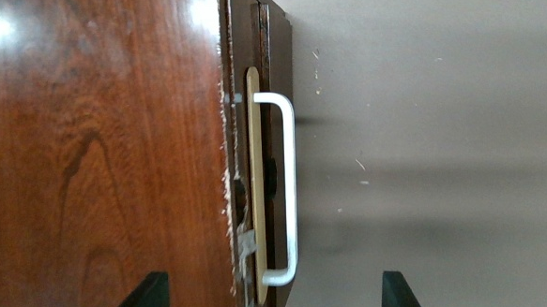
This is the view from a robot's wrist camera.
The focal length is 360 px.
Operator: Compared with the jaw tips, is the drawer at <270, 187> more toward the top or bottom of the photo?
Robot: The drawer at <270, 187> is closer to the top edge than the jaw tips.
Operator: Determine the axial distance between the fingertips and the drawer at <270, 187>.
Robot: That'd be 16.9 cm.
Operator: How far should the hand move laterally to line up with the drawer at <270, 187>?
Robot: Something like 1.5 cm left.
